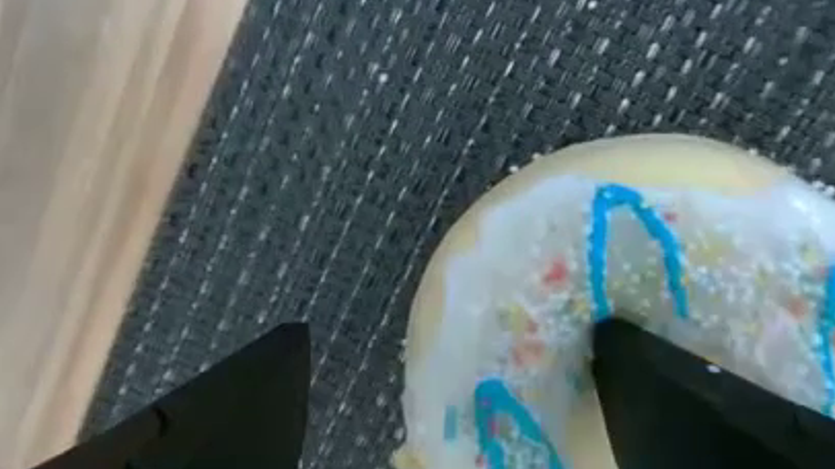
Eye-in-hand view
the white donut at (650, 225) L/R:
right
